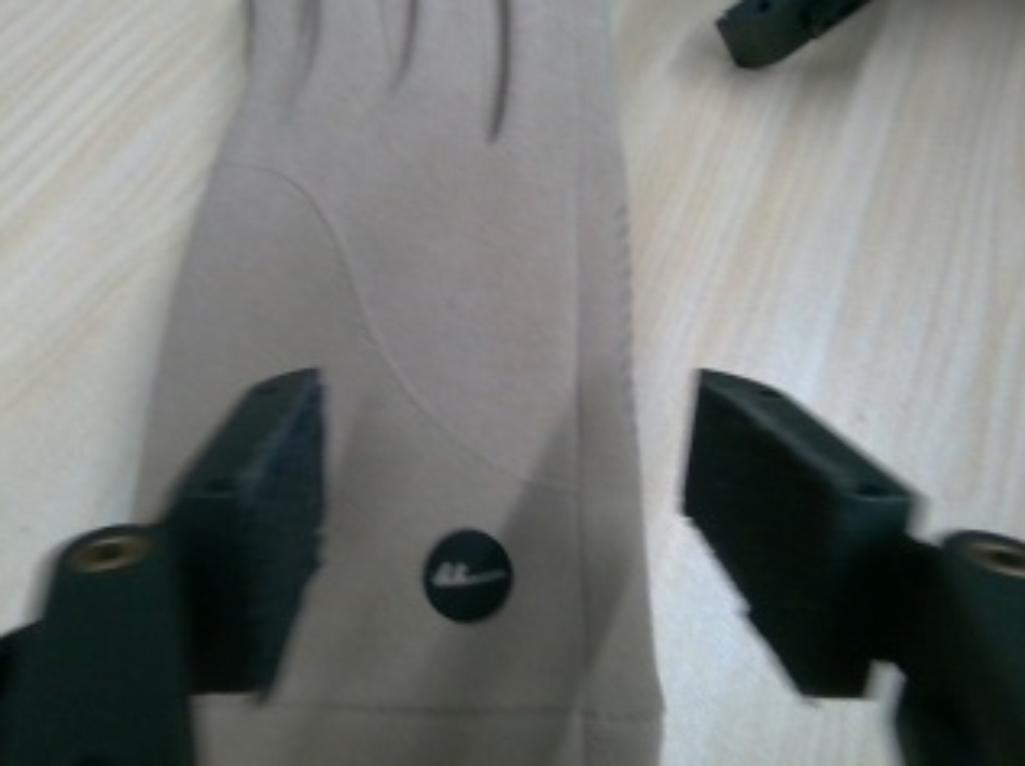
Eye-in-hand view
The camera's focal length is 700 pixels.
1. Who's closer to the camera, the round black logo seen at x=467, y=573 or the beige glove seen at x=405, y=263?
round black logo
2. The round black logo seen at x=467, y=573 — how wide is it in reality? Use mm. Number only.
17
